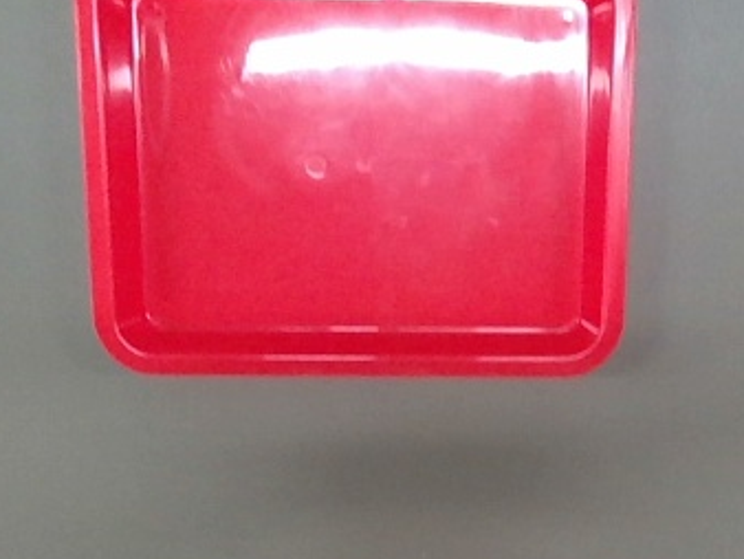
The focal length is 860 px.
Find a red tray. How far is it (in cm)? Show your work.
Location: (357, 141)
Opposite edges: (86, 154), (628, 154)
Apparent size = 628 - 86 = 542 px
Actual size ≈ 32.7 cm
Distance from the camera = focal length · actual size / apparent size = 860 · 32.7 / 542 = 51.9 cm
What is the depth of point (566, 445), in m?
0.583
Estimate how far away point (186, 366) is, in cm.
53.6
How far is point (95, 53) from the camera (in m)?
0.500
